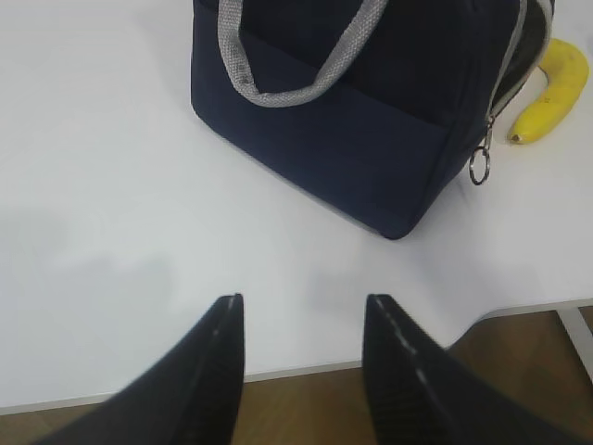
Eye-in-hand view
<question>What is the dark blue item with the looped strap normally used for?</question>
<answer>Carrying things, such as food.</answer>
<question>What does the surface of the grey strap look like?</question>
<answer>It has a woven, speckled texture.</answer>
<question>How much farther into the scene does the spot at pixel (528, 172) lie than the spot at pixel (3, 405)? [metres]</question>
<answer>The spot at pixel (528, 172) is 0.141 m farther back.</answer>
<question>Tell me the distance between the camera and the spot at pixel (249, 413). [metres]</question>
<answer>It's about 0.264 m away.</answer>
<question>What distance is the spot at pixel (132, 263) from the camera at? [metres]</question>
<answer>The camera is 0.311 m from the spot at pixel (132, 263).</answer>
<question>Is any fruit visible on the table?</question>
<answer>Yes, near the right edge.</answer>
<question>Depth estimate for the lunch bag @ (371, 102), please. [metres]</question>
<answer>About 0.272 m from the camera.</answer>
